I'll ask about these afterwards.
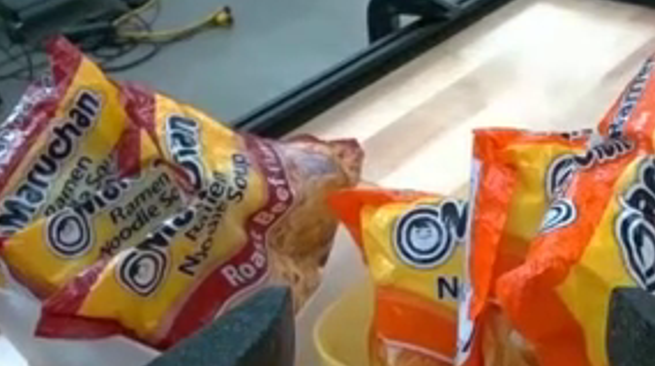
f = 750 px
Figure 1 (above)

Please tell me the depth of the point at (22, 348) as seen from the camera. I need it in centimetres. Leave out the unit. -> 38.1
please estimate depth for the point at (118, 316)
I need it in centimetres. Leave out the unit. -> 29.9
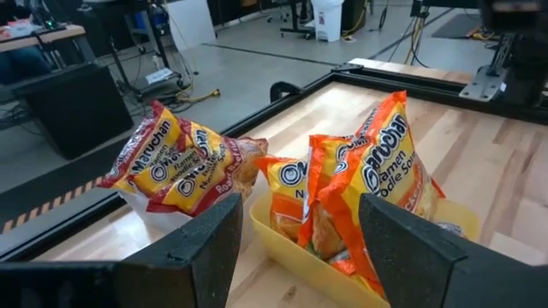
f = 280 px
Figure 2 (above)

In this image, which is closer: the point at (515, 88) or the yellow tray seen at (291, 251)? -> yellow tray seen at (291, 251)
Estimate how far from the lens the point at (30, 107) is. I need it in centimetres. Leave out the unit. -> 187.7
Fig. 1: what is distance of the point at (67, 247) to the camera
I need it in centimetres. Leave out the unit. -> 32.8
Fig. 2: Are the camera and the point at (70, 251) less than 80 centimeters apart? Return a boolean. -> true
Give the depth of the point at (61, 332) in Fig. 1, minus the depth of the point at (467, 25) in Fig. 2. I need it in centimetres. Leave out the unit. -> -342.8
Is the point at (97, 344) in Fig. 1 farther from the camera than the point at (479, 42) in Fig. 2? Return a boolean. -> false
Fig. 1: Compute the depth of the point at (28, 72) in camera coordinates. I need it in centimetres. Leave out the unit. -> 275.4
